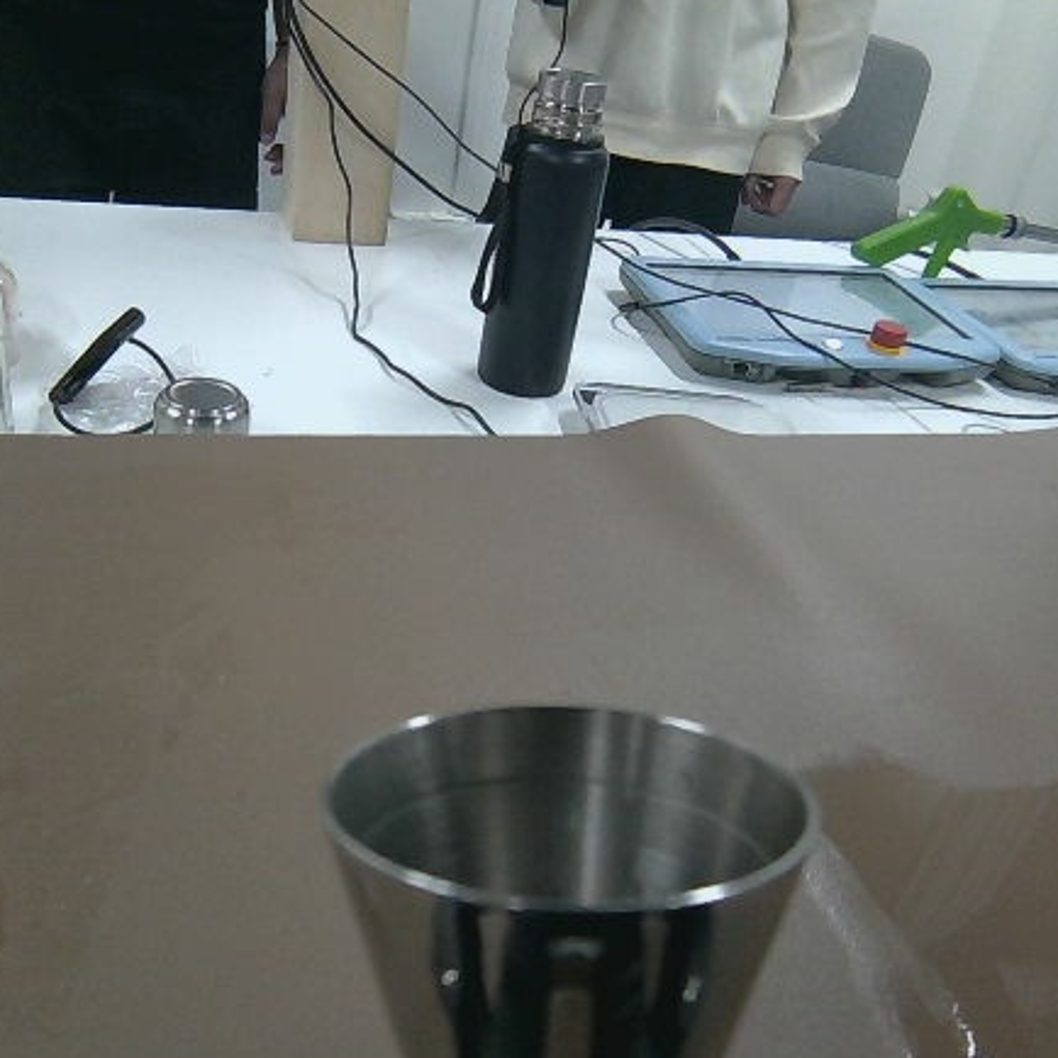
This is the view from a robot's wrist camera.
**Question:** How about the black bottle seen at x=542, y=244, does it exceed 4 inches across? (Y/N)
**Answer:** N.

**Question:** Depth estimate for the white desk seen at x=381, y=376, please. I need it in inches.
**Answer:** 34.0 inches.

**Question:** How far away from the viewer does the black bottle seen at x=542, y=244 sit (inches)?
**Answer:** 31.7 inches.

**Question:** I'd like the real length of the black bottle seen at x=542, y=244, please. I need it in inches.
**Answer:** 9.0 inches.

